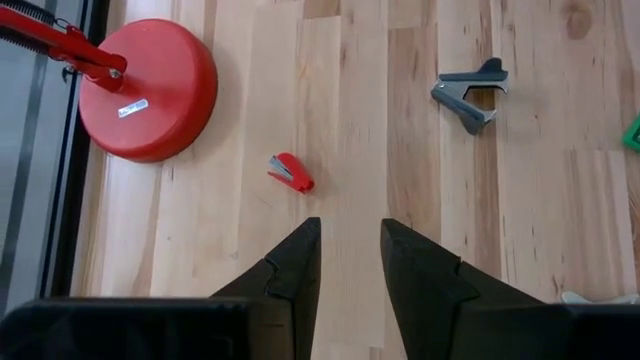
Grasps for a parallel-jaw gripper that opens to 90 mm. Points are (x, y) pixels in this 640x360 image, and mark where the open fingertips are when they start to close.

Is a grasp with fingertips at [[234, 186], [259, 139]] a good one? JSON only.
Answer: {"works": false, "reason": "misses"}

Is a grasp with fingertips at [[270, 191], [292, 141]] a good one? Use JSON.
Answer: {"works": true}

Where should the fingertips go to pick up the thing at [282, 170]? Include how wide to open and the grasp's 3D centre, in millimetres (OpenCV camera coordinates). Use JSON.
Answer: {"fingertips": [[281, 195], [307, 150]], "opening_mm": 47, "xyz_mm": [-25, -10, 294]}

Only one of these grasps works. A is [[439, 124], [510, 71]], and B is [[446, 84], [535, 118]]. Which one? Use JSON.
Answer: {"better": "A", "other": "finger_hits_object"}

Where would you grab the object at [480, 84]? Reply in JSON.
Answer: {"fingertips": [[426, 74], [510, 110]]}

